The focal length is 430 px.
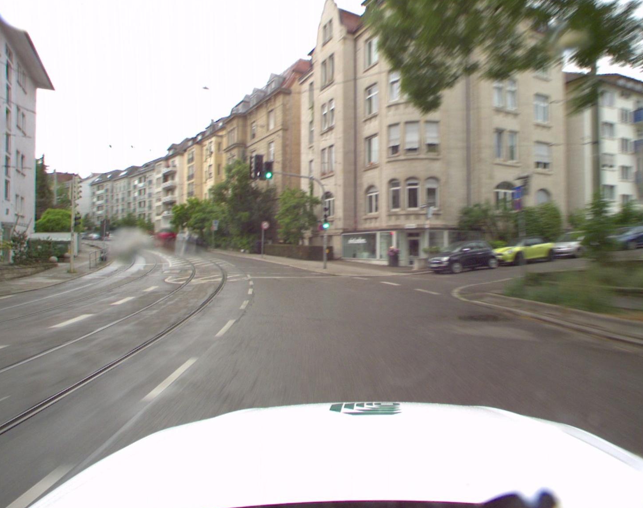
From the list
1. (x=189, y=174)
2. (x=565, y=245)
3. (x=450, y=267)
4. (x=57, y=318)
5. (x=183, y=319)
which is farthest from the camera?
(x=189, y=174)

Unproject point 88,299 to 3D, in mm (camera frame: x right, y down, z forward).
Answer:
(-7005, 1334, 13811)

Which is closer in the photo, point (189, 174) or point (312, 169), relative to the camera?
point (312, 169)

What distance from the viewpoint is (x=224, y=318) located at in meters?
9.35

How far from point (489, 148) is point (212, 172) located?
46.5 m

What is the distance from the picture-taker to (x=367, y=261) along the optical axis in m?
29.5

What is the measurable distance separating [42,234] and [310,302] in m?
30.0

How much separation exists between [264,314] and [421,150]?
2065 centimetres

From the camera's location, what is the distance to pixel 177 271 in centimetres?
2417

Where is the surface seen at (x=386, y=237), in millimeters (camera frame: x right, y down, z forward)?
(4475, -1094, 28434)

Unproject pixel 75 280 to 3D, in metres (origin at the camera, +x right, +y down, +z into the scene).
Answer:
(-10.87, 1.16, 20.33)

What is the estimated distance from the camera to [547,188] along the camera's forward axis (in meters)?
31.8

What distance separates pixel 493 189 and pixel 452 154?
3729 mm

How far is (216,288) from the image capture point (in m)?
15.7

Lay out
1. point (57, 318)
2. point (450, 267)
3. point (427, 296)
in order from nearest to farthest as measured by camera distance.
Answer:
point (57, 318) → point (427, 296) → point (450, 267)

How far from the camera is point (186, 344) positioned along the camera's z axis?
7067 millimetres

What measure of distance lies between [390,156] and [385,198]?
2838 mm

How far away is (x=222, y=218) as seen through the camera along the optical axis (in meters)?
53.2

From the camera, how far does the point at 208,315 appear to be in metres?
9.82

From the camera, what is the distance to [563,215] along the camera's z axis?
32.6 m

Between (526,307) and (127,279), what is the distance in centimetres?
1785

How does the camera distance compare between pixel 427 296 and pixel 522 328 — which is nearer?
pixel 522 328

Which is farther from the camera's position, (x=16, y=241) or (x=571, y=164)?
(x=571, y=164)
